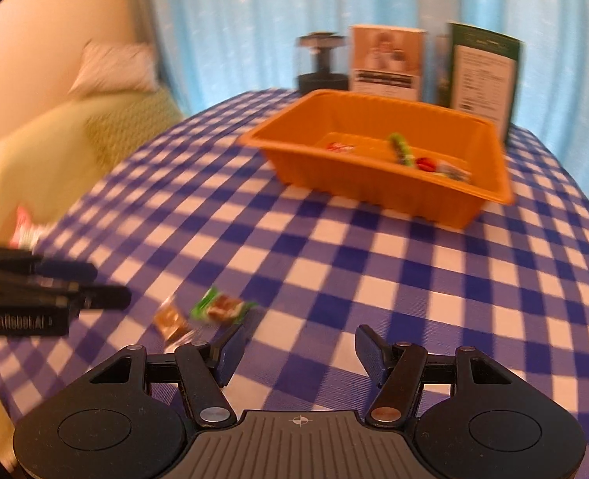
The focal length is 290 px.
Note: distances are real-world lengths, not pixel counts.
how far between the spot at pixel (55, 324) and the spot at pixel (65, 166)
126.5 centimeters
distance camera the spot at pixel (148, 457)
3.8 centimeters
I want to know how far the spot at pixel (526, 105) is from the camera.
49.3 centimeters
